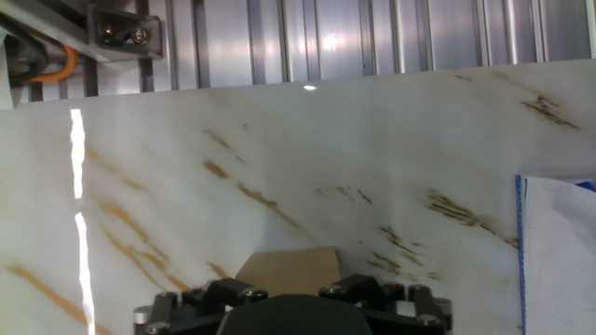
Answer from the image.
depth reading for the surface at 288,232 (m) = 0.29
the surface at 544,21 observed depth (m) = 0.30
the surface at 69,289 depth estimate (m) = 0.29
